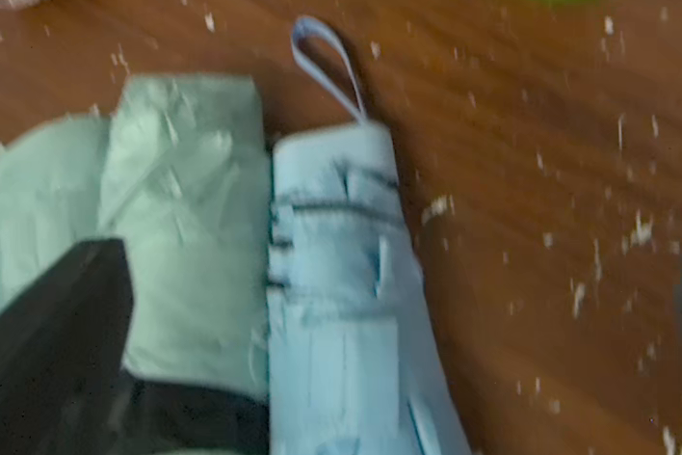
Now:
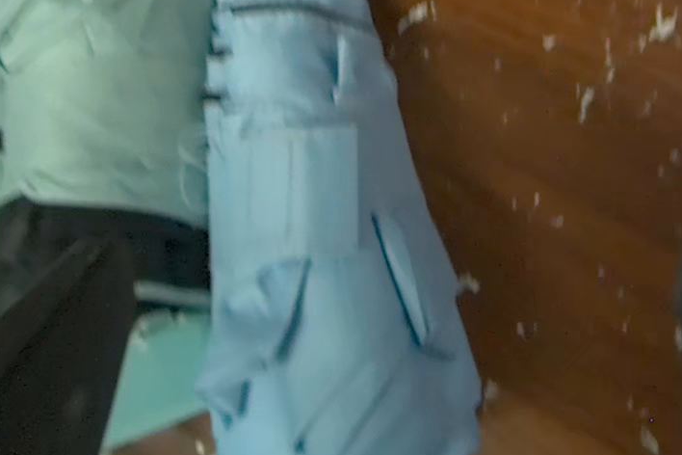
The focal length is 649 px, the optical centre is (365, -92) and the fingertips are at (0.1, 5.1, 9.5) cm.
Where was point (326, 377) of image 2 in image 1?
out of view
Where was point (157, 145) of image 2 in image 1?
[231, 326]
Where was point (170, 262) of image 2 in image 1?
[240, 434]
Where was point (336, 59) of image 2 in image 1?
[378, 256]
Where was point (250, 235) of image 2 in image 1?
[311, 415]
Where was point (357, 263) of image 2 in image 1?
[397, 443]
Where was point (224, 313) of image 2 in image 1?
out of view
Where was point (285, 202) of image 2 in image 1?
[340, 388]
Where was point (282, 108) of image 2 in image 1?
[336, 301]
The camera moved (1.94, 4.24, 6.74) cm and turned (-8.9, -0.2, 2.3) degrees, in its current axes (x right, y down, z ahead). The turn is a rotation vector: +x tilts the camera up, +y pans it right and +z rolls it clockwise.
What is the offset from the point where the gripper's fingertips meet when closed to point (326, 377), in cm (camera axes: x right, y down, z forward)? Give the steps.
Match in image 1: out of view, so can't triangulate
Depth by eye ≈ 16.3 cm
Right of the camera ≈ -1.0 cm
Down from the camera ≈ 11.0 cm
From the fingertips = (right, down, depth) − fingertips = (-1.0, 11.0, 16.3) − (0.1, 5.1, 9.5) = (-1.1, 5.9, 6.8) cm
Between the fingers? no
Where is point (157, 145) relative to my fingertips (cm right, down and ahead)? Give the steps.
Match in image 1: (231, 326)
Lens distortion: small
With the camera's turn undone = (231, 326) rotated by (8.9, 0.2, -2.3) degrees = (258, 200)
Parallax in x = 258 − 157 = 101 px
Pixels from centre = 258 − 365 = -107 px
Depth = (focal length × move right − pixels from centre × move ahead) / parallax = (649 × 1.94 − (-107) × 6.74) / 101 = (1259.06 − (-721.18)) / 101 = 1980.24 / 101 = 19.6 cm
Right of the camera ≈ -6.3 cm
Down from the camera ≈ 6.7 cm
From the fingertips = (right, down, depth) − fingertips = (-6.3, 6.7, 19.6) − (0.1, 5.1, 9.5) = (-6.4, 1.6, 10.1) cm
Between the fingers? no
